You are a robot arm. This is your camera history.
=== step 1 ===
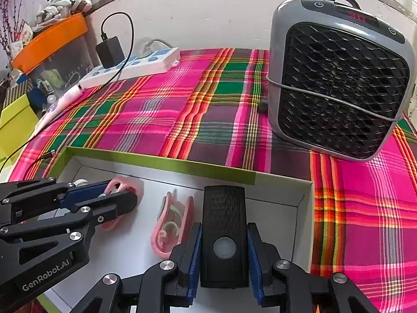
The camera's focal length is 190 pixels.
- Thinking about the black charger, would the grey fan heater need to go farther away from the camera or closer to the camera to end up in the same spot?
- farther
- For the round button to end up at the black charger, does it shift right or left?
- left
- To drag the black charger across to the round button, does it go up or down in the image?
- down
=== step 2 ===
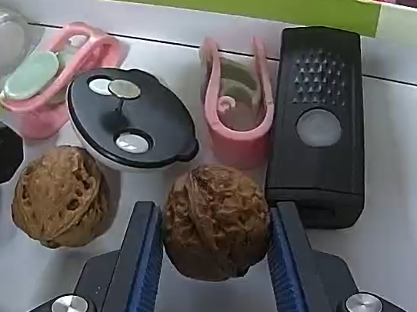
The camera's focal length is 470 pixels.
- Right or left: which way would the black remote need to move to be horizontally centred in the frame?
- left
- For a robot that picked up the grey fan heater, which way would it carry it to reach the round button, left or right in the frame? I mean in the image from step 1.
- left
